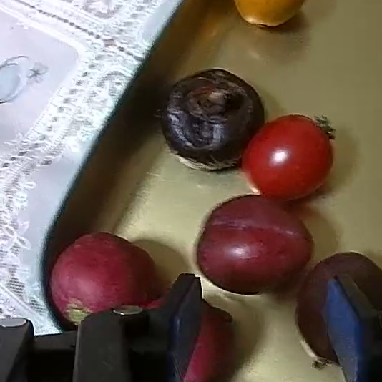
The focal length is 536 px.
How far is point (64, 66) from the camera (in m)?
0.254
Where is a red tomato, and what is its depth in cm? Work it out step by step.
Location: (289, 156)
Edges: (256, 134), (322, 184)
Span in the image = sqrt((322 - 256)**2 + (184 - 134)**2) = 83 px
True span ~ 3.3 cm
Depth = focal length * true span / span in the image = 536 * 3.3 / 83 = 21.3 cm
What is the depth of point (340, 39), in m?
0.255
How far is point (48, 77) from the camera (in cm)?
25.4
